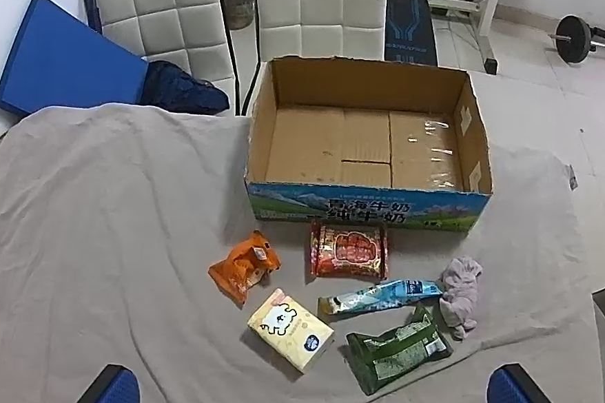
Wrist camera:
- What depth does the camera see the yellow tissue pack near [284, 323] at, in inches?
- 19.7 inches
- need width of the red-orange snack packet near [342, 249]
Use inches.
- 2.6 inches
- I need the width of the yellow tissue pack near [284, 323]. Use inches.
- 2.4 inches
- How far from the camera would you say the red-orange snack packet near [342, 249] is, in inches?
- 22.3 inches
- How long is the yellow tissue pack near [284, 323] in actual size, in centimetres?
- 9.0 centimetres
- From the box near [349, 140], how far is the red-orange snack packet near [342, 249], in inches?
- 8.2 inches
